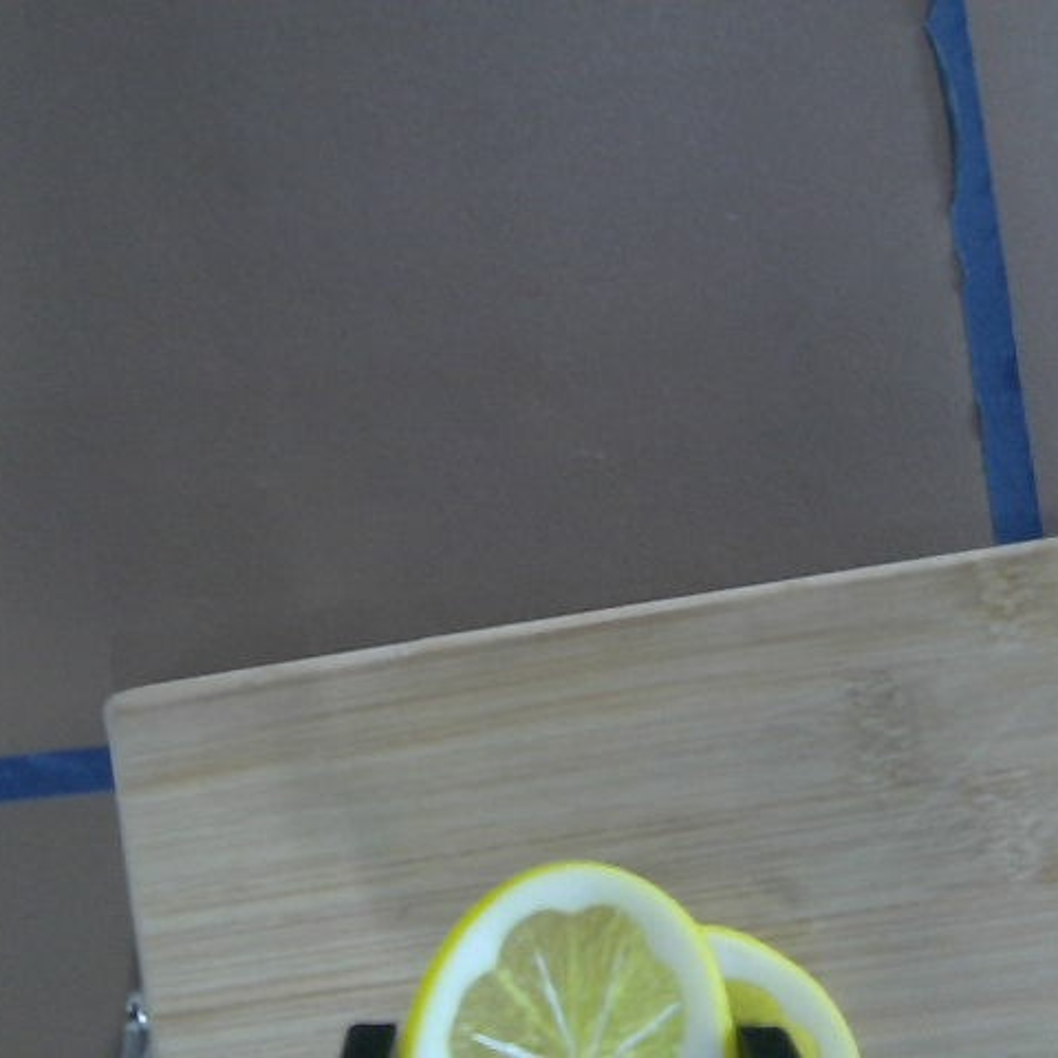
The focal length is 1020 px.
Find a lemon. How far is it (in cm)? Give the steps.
Position in the image: (574, 964)
Endpoints: (435, 959), (715, 959)
Apparent span = 715 - 435 = 280 px
Physical span: about 3.9 cm
Distance from the camera = focal length * physical span / apparent span = 1020 * 3.9 / 280 = 14.2 cm
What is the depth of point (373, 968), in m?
0.215
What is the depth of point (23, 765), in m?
0.235
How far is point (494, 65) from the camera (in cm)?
23.6
